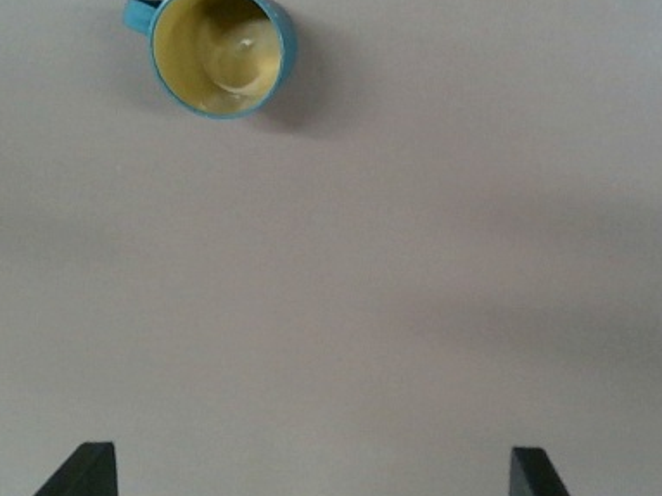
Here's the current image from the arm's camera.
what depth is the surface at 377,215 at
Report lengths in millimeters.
about 527 mm
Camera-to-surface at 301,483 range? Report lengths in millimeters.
about 615 mm
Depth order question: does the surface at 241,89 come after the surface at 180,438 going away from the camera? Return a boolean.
false
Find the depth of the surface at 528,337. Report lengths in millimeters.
about 553 mm
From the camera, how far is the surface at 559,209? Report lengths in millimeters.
about 515 mm
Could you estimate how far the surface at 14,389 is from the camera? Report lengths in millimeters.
about 601 mm
